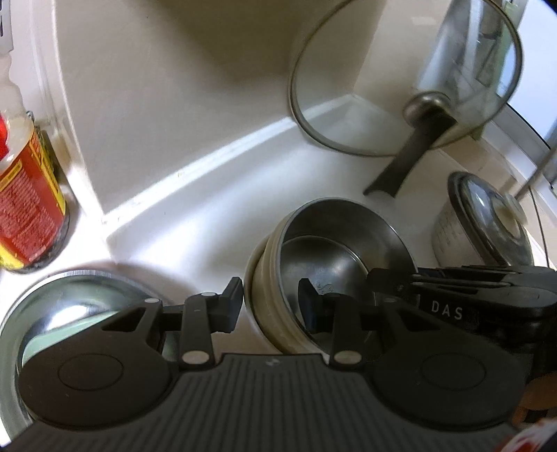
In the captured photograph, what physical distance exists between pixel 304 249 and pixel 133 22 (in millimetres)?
194

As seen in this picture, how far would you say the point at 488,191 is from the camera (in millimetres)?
271

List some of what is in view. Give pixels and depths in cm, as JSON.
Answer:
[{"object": "cream outer bowl", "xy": [259, 299], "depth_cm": 13.5}]

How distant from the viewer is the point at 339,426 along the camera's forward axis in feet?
0.122

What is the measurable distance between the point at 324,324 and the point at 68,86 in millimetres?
180

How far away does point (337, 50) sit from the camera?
313 mm

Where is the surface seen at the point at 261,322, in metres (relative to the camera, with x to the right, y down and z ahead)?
(-0.006, 0.056, 0.134)

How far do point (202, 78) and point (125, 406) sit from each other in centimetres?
20.7

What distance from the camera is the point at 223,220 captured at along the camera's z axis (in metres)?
0.279

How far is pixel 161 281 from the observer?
0.721ft

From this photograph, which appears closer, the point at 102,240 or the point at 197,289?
the point at 102,240

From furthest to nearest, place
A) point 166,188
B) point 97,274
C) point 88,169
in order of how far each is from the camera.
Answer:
point 166,188 > point 97,274 > point 88,169

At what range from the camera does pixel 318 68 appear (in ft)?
1.005

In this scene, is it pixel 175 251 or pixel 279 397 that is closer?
pixel 279 397

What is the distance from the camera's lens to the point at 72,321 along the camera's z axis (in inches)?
6.31

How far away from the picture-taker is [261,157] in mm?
314

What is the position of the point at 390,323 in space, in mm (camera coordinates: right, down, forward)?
(38, 34, 73)

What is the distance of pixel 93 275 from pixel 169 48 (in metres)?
0.181
